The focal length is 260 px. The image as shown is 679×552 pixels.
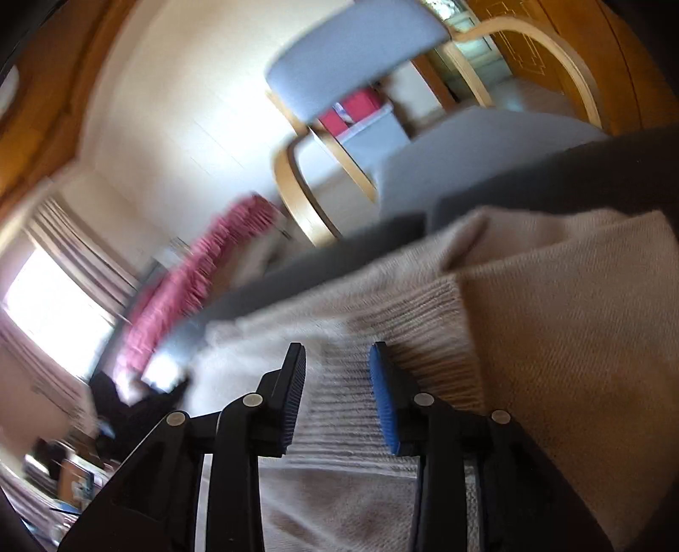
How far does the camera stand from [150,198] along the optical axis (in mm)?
2747

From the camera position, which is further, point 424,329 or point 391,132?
point 391,132

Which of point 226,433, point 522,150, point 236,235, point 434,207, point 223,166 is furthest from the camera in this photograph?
point 223,166

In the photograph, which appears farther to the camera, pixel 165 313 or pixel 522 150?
pixel 165 313

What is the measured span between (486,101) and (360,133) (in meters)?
1.433

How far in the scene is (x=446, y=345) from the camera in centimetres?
10.8

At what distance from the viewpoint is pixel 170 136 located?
2140 millimetres

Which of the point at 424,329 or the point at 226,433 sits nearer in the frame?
the point at 226,433

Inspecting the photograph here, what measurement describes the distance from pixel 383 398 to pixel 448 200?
0.192 m

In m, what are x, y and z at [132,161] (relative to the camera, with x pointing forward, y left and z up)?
(2.328, 2.606, 1.600)

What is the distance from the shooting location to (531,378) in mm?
78

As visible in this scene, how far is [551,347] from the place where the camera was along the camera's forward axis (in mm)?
79

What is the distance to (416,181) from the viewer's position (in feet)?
1.436

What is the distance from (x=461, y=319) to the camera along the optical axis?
4.27 inches

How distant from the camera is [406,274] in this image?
137mm

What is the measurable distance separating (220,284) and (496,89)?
276.6cm

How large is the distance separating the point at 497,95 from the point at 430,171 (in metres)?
2.091

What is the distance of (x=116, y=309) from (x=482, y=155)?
3667 millimetres

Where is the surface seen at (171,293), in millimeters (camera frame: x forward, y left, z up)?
(1306, 945, -44)

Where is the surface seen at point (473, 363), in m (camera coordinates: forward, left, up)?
(0.096, -0.059, -0.033)

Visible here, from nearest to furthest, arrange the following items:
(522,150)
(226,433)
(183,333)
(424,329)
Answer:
(226,433) < (424,329) < (522,150) < (183,333)

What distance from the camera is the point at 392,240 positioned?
0.242m

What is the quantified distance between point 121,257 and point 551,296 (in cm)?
401.2
